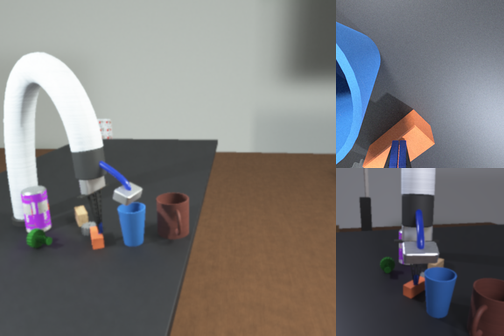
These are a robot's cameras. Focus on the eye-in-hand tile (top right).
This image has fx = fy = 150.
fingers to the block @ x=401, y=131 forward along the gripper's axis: 0.8 centimetres.
